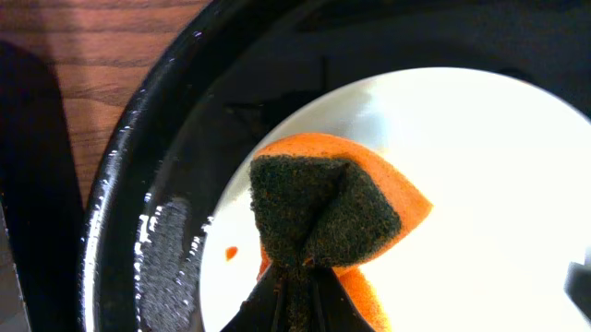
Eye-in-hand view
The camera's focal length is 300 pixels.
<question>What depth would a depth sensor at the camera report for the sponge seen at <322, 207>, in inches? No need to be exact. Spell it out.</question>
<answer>four inches</answer>
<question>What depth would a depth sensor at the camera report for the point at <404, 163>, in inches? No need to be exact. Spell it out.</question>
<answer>five inches</answer>
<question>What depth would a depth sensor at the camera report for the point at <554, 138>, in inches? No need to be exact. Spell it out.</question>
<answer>five inches</answer>
